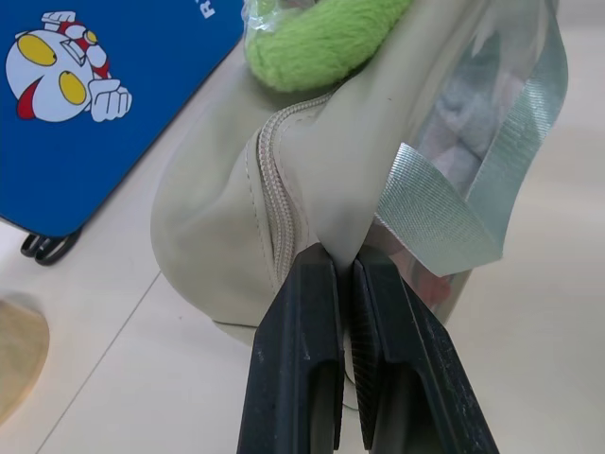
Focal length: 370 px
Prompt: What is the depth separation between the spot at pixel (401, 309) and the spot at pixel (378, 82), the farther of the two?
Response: 3.7 centimeters

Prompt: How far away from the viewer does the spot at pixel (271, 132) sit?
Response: 10.9 centimeters

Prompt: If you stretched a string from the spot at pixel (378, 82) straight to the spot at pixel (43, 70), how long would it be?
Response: 30.6 centimeters

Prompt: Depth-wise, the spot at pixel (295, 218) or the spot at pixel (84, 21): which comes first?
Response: the spot at pixel (295, 218)

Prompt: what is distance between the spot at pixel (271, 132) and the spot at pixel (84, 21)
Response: 30.2 centimeters

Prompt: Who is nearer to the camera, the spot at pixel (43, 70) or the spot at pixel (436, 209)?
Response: the spot at pixel (436, 209)

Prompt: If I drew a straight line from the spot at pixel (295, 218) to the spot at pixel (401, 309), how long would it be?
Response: 4.6 centimeters

